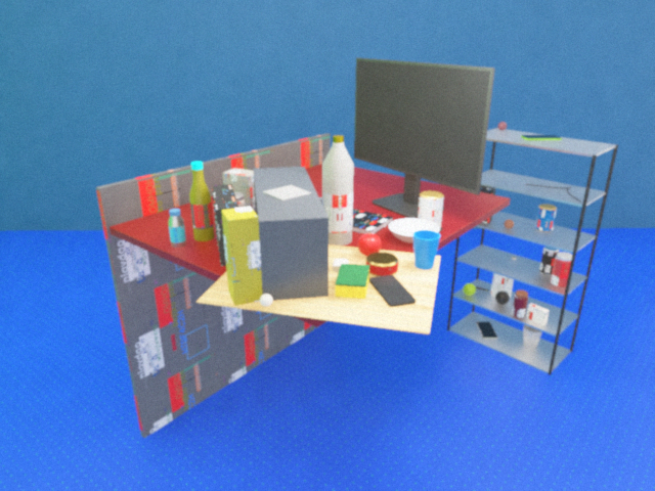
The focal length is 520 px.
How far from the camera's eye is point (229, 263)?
3.815 ft

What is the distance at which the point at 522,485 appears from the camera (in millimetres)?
1788

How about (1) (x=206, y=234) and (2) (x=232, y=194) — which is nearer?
(2) (x=232, y=194)

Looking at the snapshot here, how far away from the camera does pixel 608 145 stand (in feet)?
6.905

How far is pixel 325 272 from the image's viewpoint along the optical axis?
1.201 metres

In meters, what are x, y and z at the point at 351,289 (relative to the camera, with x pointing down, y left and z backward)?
(0.104, -0.056, -1.209)

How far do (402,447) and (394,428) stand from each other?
4.08 inches

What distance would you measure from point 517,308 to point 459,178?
40.44 inches

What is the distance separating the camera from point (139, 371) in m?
1.894

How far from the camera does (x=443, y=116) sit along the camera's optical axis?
160.9 cm

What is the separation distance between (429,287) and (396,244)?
0.279 metres

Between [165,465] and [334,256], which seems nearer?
[334,256]

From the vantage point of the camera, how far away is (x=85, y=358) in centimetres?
246.5

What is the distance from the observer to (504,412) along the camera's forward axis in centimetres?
212.2

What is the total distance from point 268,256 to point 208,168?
0.859 metres

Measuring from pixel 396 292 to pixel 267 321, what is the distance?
1.263 metres

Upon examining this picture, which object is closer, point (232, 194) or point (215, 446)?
point (232, 194)

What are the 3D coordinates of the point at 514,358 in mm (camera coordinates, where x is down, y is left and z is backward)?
(538, -888, -2461)

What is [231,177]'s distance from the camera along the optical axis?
1.645m

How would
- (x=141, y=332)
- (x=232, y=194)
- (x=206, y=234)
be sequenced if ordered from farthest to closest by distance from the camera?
(x=141, y=332) → (x=206, y=234) → (x=232, y=194)

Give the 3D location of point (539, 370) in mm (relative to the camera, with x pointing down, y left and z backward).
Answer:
(576, -976, -2379)

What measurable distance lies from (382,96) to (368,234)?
626mm

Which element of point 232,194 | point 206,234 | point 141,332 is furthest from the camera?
point 141,332
